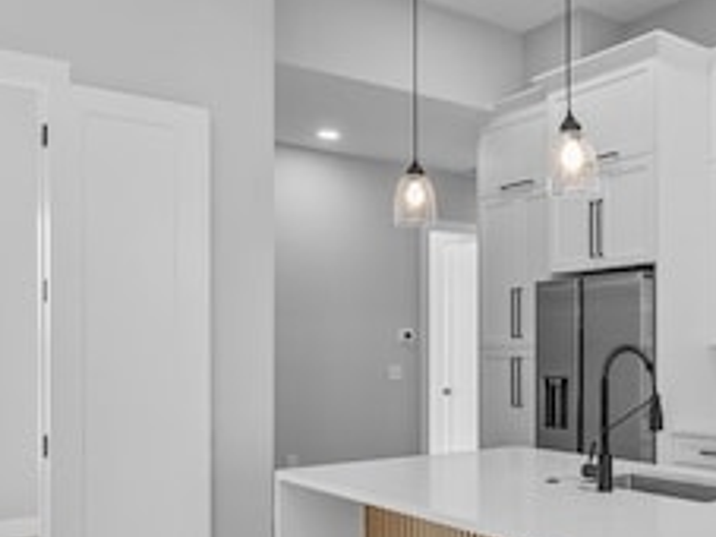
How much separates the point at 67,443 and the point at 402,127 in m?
3.26

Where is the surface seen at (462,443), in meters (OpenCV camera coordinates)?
(0.93, 1.55, 8.04)

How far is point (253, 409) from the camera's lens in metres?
4.35

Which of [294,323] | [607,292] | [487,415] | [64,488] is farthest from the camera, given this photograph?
[294,323]

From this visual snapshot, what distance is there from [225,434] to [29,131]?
11.8 feet

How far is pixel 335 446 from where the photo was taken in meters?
7.45

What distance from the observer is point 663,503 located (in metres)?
2.18

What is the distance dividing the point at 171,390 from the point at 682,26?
3.43 m

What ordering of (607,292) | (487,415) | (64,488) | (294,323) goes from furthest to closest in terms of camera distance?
(294,323) > (487,415) > (607,292) > (64,488)

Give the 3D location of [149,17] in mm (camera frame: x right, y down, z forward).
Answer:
(-796, -1008, 4260)

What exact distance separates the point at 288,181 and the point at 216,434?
344 cm

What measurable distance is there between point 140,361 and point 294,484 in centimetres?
122

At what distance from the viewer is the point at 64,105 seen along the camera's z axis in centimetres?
400

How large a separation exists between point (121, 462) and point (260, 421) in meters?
0.64

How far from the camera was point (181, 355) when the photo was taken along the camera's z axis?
4136mm

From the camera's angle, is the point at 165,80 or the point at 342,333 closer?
the point at 165,80

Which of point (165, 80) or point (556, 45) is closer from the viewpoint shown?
point (165, 80)

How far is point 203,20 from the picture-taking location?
14.4 ft

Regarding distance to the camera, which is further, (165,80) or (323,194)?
(323,194)

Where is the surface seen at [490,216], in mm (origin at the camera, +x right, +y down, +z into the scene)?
(816, -302, 5555)

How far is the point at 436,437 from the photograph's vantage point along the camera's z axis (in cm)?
796

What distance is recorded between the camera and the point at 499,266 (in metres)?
5.45

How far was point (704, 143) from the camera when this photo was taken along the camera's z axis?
14.6 ft
